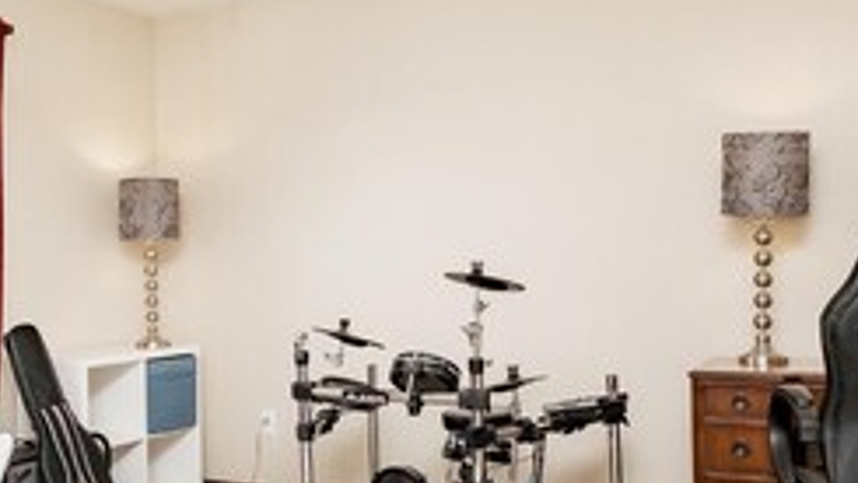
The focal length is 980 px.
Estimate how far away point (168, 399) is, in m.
4.520
